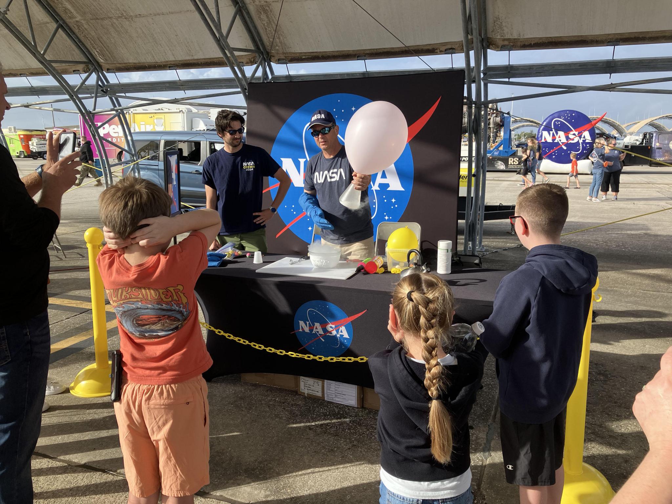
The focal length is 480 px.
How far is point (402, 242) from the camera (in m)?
3.115
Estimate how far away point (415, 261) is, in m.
2.910
